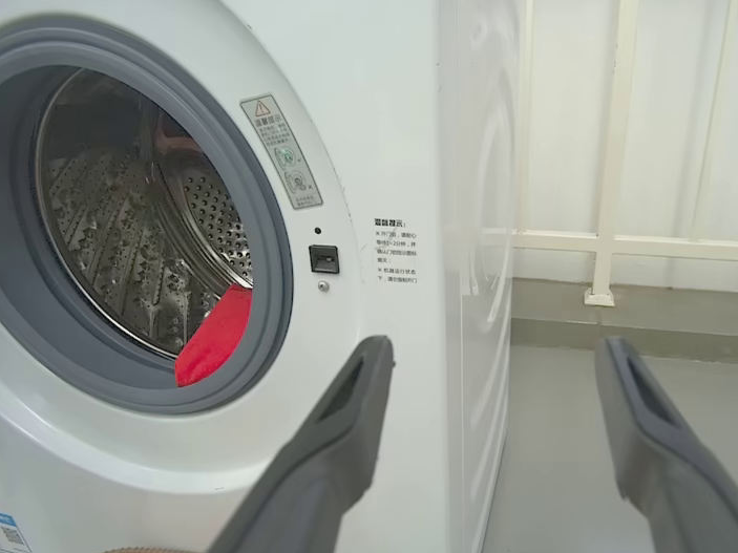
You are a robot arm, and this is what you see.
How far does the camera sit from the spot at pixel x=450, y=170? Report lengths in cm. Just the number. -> 35.7
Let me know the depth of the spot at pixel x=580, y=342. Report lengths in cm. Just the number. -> 116.0
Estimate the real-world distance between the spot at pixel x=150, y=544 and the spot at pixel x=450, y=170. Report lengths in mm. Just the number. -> 519
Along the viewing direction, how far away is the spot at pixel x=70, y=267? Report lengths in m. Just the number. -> 0.634
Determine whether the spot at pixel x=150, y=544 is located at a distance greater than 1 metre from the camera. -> no
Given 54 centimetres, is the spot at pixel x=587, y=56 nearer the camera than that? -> no
